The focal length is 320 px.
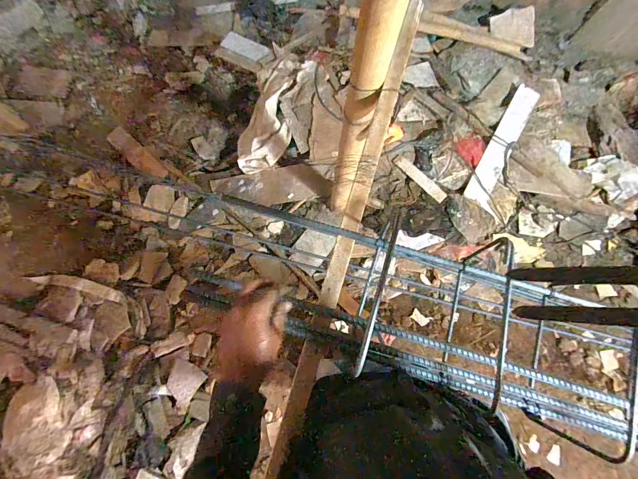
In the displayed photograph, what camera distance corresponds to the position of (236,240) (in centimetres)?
146.3

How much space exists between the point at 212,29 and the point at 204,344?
1.581m

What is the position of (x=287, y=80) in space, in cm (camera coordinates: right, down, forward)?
(-13.3, -68.0, 136.2)

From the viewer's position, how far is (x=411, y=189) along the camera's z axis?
4.473 ft

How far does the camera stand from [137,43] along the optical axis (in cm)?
164.7

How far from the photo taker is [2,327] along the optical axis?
1.260m

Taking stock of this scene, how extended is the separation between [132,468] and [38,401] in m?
0.482

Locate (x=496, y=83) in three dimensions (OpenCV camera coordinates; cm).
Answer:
(81.5, -71.8, 146.1)

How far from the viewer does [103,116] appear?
1.570 metres

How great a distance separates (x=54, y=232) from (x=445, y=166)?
1.734 meters

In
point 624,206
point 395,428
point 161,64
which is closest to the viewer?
point 395,428

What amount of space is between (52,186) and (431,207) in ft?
5.522

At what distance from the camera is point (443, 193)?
1339 millimetres

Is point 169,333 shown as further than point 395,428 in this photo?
Yes

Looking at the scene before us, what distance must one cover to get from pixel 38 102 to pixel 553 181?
242.9 centimetres

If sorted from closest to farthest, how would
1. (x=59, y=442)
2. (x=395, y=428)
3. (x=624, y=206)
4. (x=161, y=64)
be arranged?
(x=395, y=428) → (x=59, y=442) → (x=624, y=206) → (x=161, y=64)

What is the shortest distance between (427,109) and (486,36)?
533 mm

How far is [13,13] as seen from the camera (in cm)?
161.5

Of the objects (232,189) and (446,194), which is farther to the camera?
(232,189)

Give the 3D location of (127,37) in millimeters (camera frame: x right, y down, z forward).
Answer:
(-993, -1051, 1652)

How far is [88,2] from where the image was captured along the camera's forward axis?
165.3cm

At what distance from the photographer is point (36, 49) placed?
1.586 meters

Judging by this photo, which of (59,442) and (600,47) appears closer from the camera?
(59,442)
